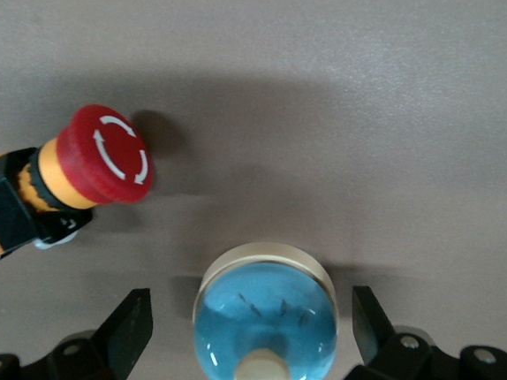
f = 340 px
Prompt: To make the red button at (100, 155)'s bounding box enclose the bell at (265, 320) as well, do you extend it on the right or left side?
Response: Right.

Prompt: If you removed whichever of the bell at (265, 320) or the red button at (100, 155) is further right in the image, which would remain?
Response: The red button.

